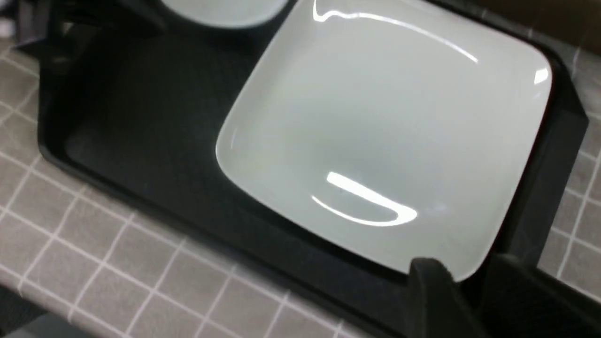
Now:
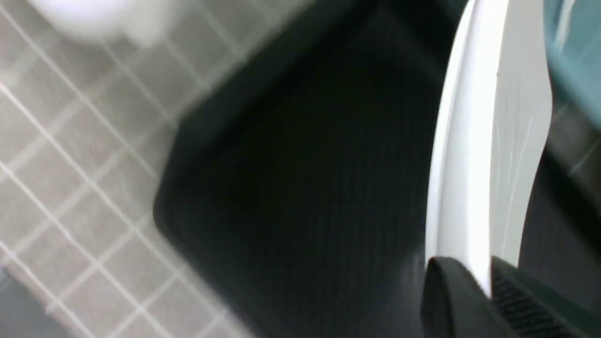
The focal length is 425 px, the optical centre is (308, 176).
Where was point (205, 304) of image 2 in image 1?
[111, 217]
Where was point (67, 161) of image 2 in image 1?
out of view
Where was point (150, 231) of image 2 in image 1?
[43, 166]
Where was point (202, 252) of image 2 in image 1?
[95, 170]
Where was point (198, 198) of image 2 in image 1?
[80, 127]
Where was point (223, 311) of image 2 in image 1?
[130, 217]
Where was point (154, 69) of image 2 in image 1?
hidden
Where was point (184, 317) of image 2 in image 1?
[94, 234]
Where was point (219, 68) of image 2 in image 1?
hidden
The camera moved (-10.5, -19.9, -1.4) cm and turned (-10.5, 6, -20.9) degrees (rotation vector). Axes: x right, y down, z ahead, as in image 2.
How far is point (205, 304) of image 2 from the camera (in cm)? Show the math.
Same point in image 1: (111, 217)
Lens distortion: small
Corrected for the turn = (111, 217) rotated by (10.5, -6, 20.9) degrees = (64, 54)
Parallax in y = 54 - 304 = -250 px
Pixels from centre = 54 - 176 = -122 px
Depth = (focal length * move down - pixels from centre * move ahead) / parallax = (425 * (-19.9) - (-122) * (-1.4)) / (-250) = (-8457.5 - 170.8) / (-250) = -8628.3 / (-250) = 34.5 cm
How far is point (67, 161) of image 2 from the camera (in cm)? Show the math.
Same point in image 1: out of view, so can't triangulate
Depth: about 32.7 cm
